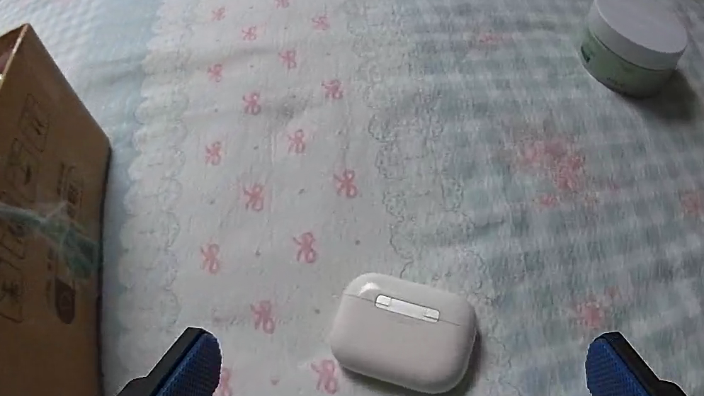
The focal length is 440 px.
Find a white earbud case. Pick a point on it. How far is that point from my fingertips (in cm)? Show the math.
Where the fingertips would meet: pixel (402, 327), depth ≈ 13.1 cm
White earbud case: pixel (406, 334), depth ≈ 17.5 cm
Forward = object depth - fingertip depth = 17.5 - 13.1 = 4.4 cm
Right of the fingertips ≈ 0.2 cm
Down from the fingertips ≈ 1.5 cm
Straight-line distance = √(forward² + right² + down²) = √(4.4² + 0.2² + 1.5²) = 4.7 cm
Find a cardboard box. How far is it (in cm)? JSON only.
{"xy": [33, 219], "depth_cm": 13.5}
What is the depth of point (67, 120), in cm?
17.1
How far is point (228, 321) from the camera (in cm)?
18.4
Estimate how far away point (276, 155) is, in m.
0.225
